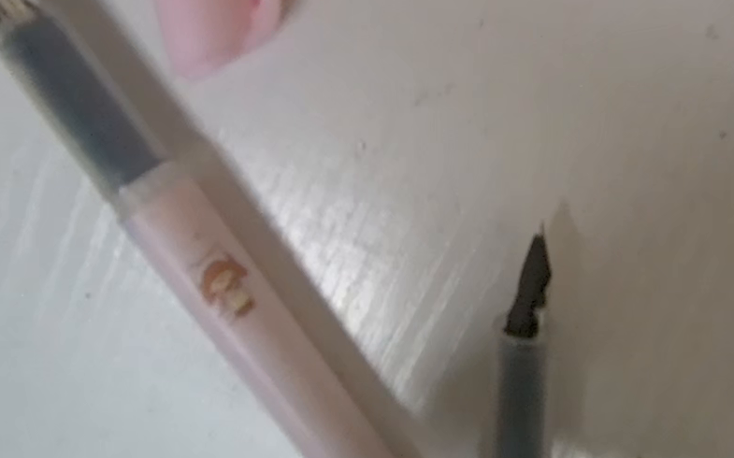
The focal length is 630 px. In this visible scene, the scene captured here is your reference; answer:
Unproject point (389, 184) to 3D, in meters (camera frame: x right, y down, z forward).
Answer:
(0.004, -0.007, 0.099)

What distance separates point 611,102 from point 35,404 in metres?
0.110

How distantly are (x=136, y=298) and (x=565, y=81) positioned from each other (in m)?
0.078

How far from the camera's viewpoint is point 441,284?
0.338 ft

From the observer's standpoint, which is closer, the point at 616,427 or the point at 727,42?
the point at 727,42

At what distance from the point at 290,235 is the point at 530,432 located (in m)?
0.048

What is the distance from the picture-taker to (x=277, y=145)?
0.102m

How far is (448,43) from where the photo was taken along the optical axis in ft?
0.295

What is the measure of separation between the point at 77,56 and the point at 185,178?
0.023 meters

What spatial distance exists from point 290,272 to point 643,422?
0.206ft

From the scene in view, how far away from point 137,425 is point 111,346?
0.014 meters

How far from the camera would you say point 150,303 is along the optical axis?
0.380 ft

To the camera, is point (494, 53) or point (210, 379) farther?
point (210, 379)

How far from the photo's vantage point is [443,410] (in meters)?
0.111

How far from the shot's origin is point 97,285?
117mm

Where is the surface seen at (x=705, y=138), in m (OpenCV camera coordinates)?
(0.050, -0.012, 0.085)

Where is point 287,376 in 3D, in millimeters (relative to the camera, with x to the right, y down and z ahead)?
(-11, 21, 109)

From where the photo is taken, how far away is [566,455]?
0.108 metres

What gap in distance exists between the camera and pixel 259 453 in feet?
0.396

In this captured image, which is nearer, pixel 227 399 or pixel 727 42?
pixel 727 42

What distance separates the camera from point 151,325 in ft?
0.385
